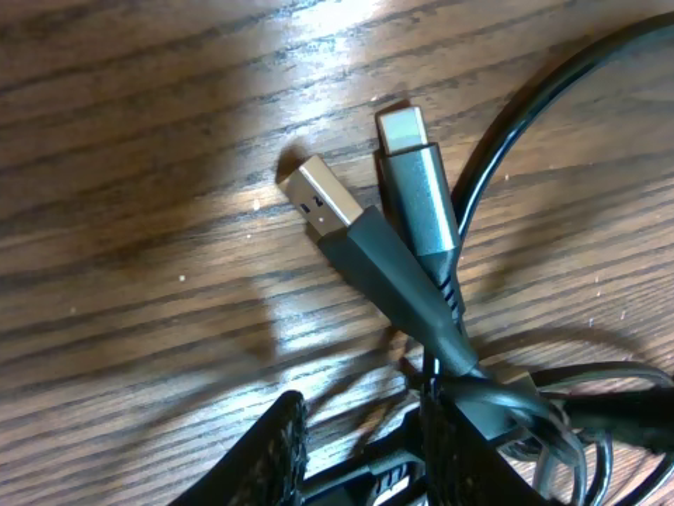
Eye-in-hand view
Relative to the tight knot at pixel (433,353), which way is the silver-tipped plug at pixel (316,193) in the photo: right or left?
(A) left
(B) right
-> (A) left
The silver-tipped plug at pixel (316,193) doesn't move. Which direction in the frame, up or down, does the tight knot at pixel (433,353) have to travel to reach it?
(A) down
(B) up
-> (B) up
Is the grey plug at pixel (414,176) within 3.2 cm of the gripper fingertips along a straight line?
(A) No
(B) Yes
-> (A) No
